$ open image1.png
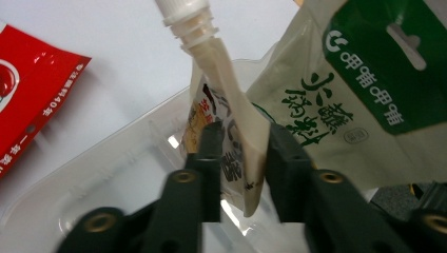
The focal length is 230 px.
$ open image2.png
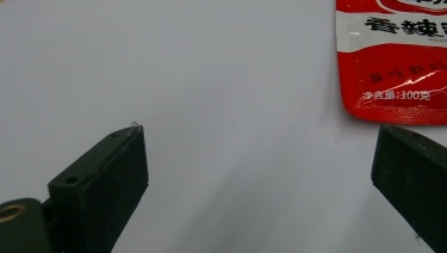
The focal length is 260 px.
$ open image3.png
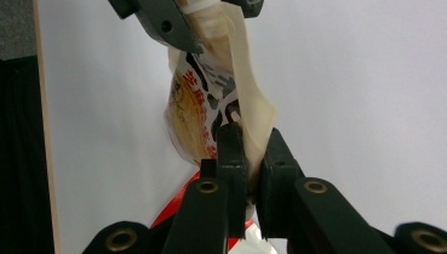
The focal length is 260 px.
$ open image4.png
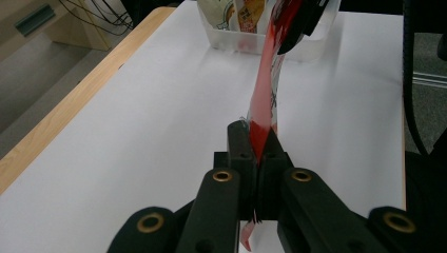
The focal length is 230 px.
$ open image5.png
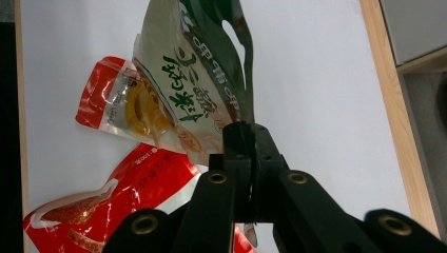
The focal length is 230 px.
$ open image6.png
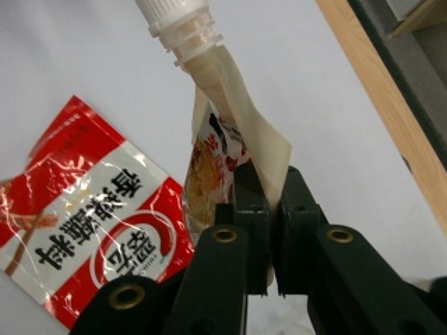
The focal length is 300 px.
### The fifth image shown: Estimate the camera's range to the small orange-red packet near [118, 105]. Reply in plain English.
Judging by eye, the small orange-red packet near [118, 105] is 22.2 cm from the camera.

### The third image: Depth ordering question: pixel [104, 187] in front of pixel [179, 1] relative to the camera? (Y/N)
N.

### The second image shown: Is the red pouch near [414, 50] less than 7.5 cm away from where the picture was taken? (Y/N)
N.

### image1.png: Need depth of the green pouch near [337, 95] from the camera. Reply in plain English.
The z-distance from the camera to the green pouch near [337, 95] is 14.4 cm.

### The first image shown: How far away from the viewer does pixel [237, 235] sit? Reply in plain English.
The estimated depth of pixel [237, 235] from the camera is 20.4 cm.

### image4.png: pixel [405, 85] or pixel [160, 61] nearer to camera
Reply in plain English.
Of pixel [405, 85] and pixel [160, 61], the one in front from the camera's view is pixel [405, 85].

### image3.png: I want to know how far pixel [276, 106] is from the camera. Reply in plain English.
The z-distance from the camera to pixel [276, 106] is 26.8 cm.

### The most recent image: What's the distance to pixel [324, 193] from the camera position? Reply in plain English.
Pixel [324, 193] has a depth from the camera of 36.6 cm.

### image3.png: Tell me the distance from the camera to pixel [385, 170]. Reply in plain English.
Pixel [385, 170] lies at roughly 27.2 cm from the camera.

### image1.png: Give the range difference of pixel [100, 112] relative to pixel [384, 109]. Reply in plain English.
Along the optical axis, pixel [100, 112] is offset behind pixel [384, 109] by 9.7 cm.

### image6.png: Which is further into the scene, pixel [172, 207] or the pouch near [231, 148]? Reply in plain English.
Of pixel [172, 207] and the pouch near [231, 148], the one sitting further away is pixel [172, 207].

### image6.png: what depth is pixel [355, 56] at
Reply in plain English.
Looking through the camera, pixel [355, 56] is about 47.2 cm away.

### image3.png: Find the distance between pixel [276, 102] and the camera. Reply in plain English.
In camera coordinates, pixel [276, 102] has a depth of 26.9 cm.

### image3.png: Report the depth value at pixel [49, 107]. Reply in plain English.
From where the picture was taken, pixel [49, 107] is about 23.2 cm away.

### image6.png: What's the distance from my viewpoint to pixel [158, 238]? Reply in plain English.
The distance between the camera and pixel [158, 238] comes out to 29.8 cm.

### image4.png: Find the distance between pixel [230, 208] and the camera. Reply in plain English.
The camera sees pixel [230, 208] at a depth of 6.1 cm.

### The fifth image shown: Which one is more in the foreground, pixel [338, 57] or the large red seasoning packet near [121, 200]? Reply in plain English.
Of the two, pixel [338, 57] and the large red seasoning packet near [121, 200], the one nearest the camera is the large red seasoning packet near [121, 200].

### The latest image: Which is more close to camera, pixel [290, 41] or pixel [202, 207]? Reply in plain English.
Looking at pixel [290, 41] and pixel [202, 207], the camera sits closer to pixel [202, 207].

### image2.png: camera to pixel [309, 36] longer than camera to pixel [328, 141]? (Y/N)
Y.

